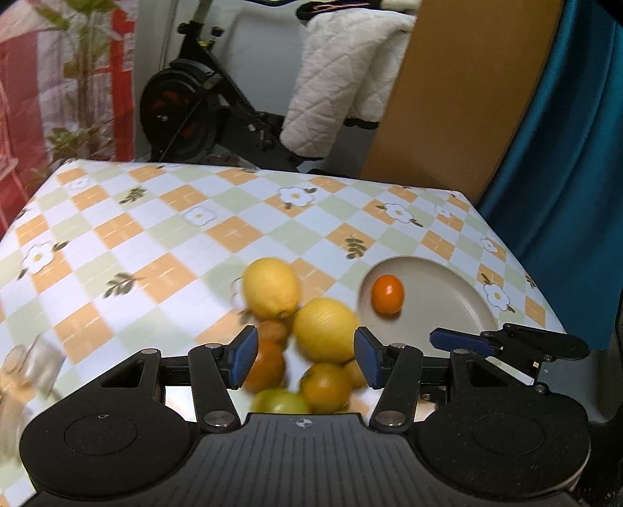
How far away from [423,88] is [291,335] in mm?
584

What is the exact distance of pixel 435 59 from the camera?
464 mm

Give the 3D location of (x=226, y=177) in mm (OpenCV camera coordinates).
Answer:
(-128, -141, 450)

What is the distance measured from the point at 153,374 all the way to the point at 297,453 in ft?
0.180

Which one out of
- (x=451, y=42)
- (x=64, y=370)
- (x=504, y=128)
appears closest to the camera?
(x=64, y=370)

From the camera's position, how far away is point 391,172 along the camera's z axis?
26.95 inches

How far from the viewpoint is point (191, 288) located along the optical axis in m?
0.289

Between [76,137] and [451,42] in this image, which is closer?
[451,42]

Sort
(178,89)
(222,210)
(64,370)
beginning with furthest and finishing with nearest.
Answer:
(178,89) → (222,210) → (64,370)

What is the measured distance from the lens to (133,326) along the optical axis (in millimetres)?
242

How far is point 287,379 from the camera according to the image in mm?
245

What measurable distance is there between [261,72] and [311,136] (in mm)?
659

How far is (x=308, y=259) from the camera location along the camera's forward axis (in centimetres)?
35.6

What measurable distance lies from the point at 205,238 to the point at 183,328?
0.128 metres

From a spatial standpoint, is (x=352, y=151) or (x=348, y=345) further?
(x=352, y=151)

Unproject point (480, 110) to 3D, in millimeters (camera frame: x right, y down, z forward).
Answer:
(395, -346, 502)

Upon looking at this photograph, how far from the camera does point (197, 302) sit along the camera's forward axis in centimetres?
27.9

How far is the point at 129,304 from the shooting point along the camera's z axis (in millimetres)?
257

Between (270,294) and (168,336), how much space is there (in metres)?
0.106

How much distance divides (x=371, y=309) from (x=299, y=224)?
15.8 centimetres

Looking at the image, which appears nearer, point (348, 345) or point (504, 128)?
point (348, 345)

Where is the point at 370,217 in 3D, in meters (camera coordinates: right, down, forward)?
(0.103, -0.074, 0.451)

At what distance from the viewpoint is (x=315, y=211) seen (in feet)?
1.411
